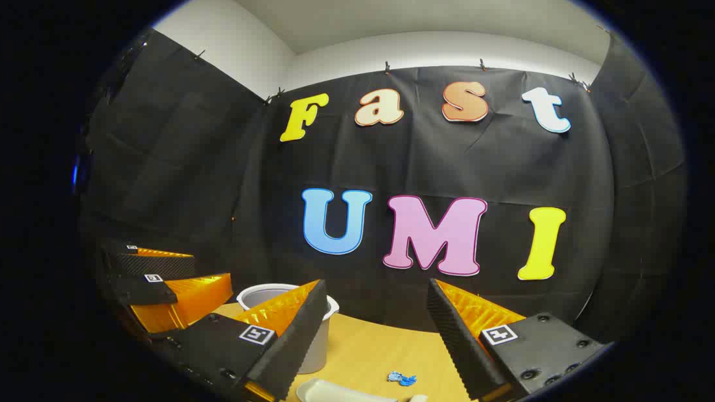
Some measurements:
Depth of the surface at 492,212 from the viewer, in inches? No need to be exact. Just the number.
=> 29
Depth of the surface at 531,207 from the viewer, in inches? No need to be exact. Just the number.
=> 25
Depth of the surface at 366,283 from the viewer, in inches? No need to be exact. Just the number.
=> 37
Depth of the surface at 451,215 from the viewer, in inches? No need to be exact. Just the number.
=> 32
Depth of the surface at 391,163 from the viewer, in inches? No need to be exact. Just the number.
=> 39
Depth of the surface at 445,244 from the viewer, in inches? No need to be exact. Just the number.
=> 31
